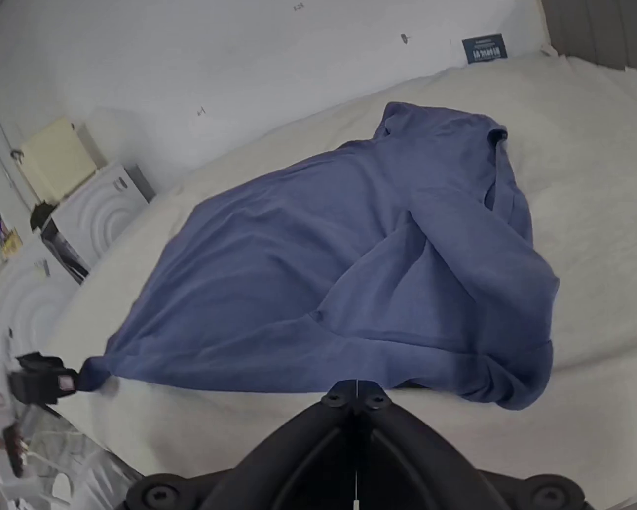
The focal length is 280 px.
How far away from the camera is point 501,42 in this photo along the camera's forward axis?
2.393ft

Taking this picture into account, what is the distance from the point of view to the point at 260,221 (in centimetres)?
41.7

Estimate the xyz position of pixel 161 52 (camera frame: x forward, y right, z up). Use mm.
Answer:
(1011, -801, 973)

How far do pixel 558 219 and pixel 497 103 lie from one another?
356mm

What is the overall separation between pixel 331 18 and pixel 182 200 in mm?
878

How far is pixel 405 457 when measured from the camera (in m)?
0.059

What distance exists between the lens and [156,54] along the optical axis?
3.333 feet

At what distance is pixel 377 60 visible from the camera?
0.925 meters

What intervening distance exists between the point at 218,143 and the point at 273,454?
148.1 centimetres

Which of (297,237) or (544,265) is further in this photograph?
(297,237)

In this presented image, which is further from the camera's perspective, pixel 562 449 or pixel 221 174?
pixel 221 174

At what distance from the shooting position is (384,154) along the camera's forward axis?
392mm

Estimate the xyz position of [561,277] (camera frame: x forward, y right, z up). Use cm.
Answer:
(14.8, 17.2, -1.6)

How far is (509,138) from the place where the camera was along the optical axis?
0.989ft

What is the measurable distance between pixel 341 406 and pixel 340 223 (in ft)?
0.821

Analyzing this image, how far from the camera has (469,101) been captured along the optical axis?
46.0 cm

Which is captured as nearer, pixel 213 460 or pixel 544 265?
pixel 544 265

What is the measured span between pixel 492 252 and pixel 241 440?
225mm

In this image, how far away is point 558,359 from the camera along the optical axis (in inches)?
4.61

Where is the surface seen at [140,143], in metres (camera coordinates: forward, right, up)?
(1.379, -1.065, 0.647)

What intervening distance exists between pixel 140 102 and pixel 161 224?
0.994 metres

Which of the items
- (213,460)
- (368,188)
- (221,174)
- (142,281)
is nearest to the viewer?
(213,460)

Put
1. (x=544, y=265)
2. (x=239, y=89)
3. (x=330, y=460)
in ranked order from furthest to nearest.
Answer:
(x=239, y=89)
(x=544, y=265)
(x=330, y=460)
